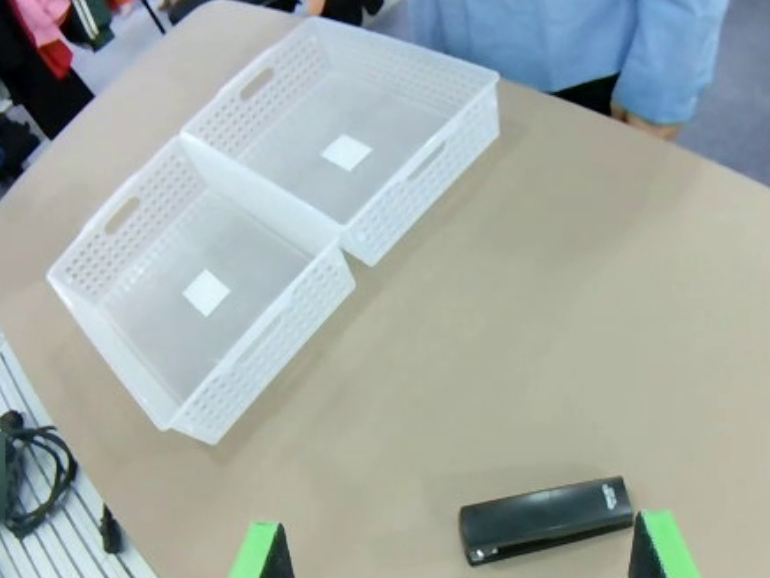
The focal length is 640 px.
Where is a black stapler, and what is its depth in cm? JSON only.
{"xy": [550, 520], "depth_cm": 40.1}
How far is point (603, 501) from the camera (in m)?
0.403
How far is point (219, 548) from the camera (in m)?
0.489
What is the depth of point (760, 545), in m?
0.396
